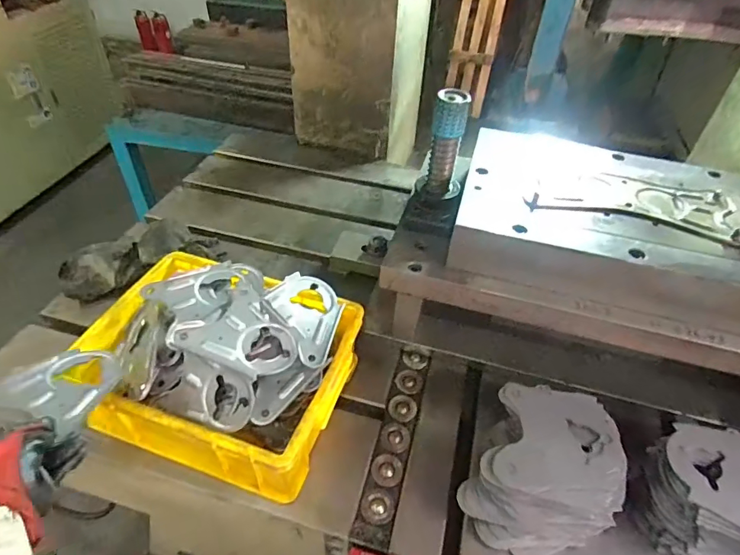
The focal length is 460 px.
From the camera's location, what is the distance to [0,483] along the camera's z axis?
0.366m

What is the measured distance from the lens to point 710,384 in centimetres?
69.3

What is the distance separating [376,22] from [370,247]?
55.1 cm

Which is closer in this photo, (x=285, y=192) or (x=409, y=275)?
(x=409, y=275)

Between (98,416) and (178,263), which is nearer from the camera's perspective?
(98,416)

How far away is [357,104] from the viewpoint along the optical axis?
1206 millimetres

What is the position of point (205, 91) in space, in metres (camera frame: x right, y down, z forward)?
(-0.902, -1.019, 2.530)

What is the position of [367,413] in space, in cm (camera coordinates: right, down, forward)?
(-0.4, 20.8, 70.3)

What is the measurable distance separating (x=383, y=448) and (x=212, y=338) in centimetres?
29.0

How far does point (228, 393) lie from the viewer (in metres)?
0.605

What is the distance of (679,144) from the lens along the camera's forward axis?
2115 millimetres

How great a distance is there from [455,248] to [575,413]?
0.264 metres

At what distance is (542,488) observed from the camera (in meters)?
0.525

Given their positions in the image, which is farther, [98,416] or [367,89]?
[367,89]

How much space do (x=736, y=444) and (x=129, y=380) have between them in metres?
0.766

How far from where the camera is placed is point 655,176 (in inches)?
29.65

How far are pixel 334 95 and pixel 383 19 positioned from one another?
0.742ft

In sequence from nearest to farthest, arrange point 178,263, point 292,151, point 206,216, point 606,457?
point 606,457, point 178,263, point 206,216, point 292,151

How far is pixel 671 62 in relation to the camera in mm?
2309

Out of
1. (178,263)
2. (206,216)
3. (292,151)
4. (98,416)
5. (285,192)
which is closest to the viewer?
(98,416)

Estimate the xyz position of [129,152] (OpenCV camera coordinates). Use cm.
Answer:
(-121.2, -63.1, 232.9)

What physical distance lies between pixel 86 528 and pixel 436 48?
2.733 metres

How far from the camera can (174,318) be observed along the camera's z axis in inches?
23.98
